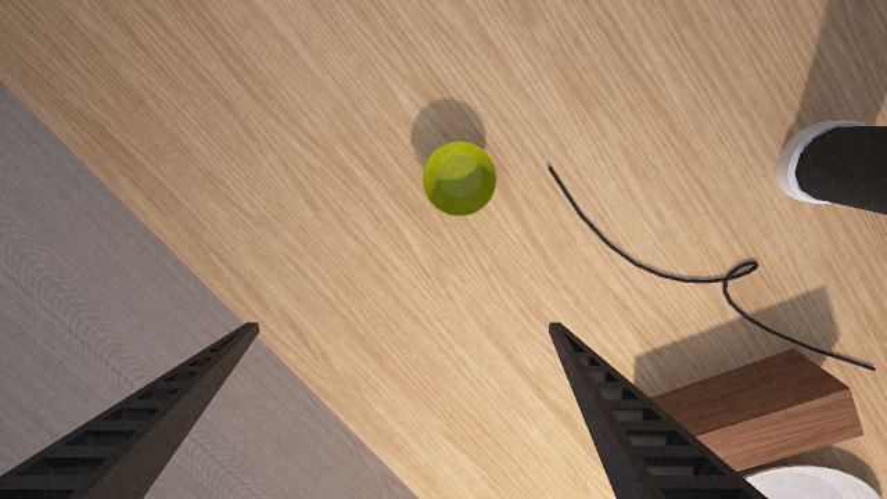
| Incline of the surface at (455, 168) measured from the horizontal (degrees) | 0 |
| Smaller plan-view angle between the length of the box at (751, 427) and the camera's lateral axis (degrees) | 29 |
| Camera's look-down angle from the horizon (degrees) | 71 |
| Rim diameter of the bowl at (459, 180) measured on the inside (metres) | 0.085 |
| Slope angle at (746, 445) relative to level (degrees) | 0 |
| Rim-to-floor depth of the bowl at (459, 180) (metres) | 0.030 |
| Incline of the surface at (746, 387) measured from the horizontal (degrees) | 90 |
